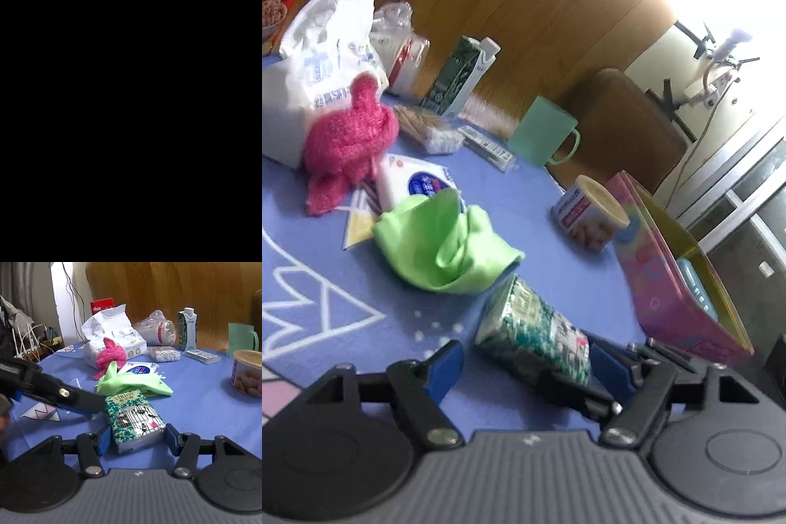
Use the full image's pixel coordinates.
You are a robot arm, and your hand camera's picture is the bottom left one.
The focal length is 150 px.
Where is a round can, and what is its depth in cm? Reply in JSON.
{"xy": [252, 375], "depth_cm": 17.5}
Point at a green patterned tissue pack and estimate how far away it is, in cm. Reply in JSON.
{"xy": [135, 419], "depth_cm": 13.3}
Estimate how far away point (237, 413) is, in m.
0.164
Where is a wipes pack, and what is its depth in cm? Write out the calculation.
Location: (141, 368)
Edge pixels: (121, 367), (156, 368)
Apparent size = √((156 − 121)² + (368 − 367)²) = 35 px
True size ≈ 6.9 cm
Distance from the camera = focal length × true size ÷ apparent size = 150 × 6.9 ÷ 35 = 29.6 cm
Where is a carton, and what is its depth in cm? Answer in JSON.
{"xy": [188, 330], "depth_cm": 38.7}
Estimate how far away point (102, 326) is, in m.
0.342
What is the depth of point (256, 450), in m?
0.113
